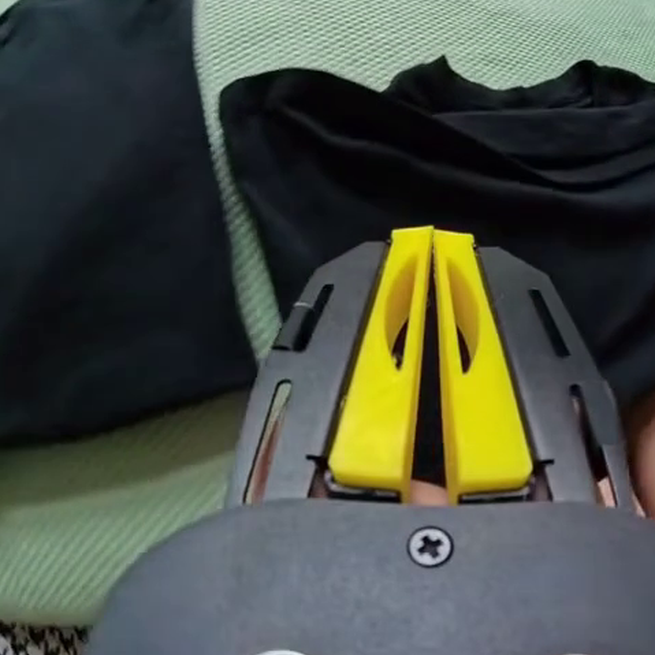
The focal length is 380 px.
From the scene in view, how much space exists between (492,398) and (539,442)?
0.52 inches

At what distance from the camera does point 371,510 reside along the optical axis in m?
0.057

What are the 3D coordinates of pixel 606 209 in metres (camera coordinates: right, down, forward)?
(0.211, -0.086, 0.230)

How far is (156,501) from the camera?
223 mm

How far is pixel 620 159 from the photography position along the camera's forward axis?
0.241 meters

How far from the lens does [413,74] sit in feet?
0.788

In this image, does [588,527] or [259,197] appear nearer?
[588,527]

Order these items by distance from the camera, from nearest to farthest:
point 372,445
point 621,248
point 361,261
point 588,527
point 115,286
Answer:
point 588,527 < point 372,445 < point 361,261 < point 115,286 < point 621,248

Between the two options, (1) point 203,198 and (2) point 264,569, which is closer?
(2) point 264,569

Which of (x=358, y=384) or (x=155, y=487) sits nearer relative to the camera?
(x=358, y=384)

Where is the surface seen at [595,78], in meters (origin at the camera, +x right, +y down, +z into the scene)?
(0.246, -0.236, 0.249)

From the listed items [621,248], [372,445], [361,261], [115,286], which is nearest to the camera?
[372,445]

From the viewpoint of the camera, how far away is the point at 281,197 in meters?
0.228

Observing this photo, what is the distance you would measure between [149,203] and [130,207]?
0.036 ft

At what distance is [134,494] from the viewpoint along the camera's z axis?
0.729ft

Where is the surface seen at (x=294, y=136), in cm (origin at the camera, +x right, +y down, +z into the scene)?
(-2.6, -12.0, 22.9)

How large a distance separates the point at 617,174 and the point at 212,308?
0.320 metres

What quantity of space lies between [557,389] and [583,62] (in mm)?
374

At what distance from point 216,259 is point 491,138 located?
211mm

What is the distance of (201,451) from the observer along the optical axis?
0.752 ft

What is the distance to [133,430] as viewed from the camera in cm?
22.6

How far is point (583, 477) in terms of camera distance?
5.8 cm

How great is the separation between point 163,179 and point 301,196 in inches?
3.28
